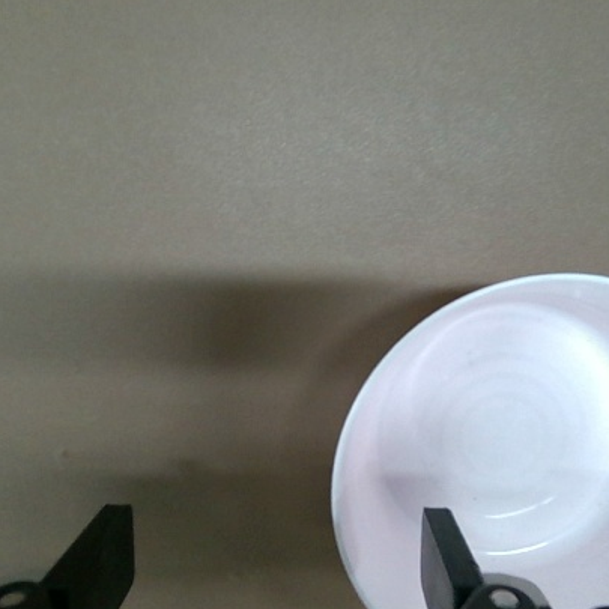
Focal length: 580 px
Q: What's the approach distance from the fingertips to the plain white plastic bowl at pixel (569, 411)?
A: 3.5 centimetres
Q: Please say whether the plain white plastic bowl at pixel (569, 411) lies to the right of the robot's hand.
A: yes
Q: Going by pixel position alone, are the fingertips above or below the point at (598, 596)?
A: above
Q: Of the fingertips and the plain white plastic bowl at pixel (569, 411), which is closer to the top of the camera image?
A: the plain white plastic bowl at pixel (569, 411)
